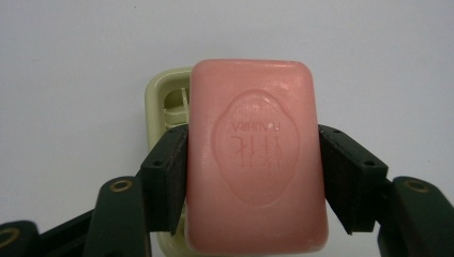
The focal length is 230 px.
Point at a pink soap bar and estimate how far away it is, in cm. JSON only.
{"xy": [256, 210], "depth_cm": 7.9}
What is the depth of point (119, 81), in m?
0.188
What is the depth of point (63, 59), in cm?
19.4
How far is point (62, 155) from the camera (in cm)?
16.2
